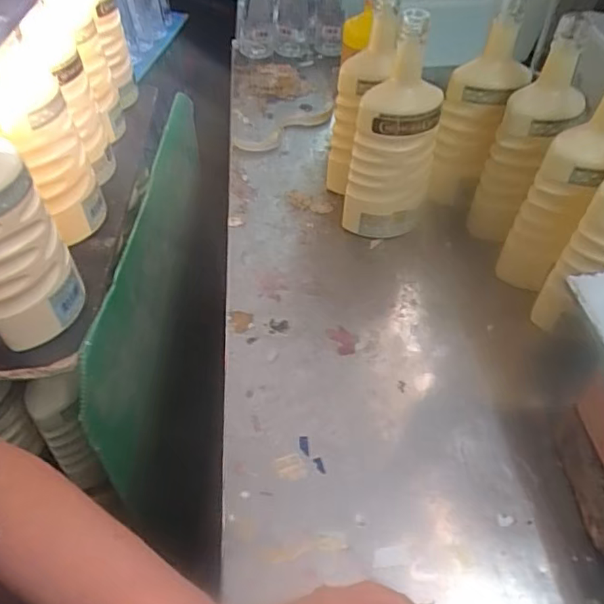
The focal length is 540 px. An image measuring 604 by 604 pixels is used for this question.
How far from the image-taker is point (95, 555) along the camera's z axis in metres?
0.33

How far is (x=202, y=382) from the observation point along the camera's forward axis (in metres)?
0.77

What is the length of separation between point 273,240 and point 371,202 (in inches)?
5.08

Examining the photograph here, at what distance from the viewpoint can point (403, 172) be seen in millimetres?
612

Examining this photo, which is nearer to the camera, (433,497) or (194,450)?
(433,497)

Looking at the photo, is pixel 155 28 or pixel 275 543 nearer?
pixel 275 543

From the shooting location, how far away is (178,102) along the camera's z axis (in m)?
0.82

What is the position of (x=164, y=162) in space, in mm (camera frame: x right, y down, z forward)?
(-198, -201, 760)

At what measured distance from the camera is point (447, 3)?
0.90 m

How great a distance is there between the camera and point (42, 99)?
0.51m

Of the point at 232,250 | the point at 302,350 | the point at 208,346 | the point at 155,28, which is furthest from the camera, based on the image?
the point at 155,28

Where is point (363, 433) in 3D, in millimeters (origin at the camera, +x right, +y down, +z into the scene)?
(55, 117, 489)

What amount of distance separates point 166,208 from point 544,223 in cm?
49.4

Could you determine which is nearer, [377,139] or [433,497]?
[433,497]

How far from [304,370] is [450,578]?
0.708 ft

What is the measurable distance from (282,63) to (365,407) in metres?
0.70

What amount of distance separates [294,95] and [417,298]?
1.584 ft

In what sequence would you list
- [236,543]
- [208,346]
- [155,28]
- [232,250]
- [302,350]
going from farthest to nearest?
1. [155,28]
2. [208,346]
3. [232,250]
4. [302,350]
5. [236,543]

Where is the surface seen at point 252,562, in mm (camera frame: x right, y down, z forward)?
(-37, 192, 403)

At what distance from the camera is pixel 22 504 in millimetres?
340

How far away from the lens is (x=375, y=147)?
0.60 meters

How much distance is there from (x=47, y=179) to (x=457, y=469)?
0.49 m

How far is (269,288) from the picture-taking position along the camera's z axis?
0.61 meters
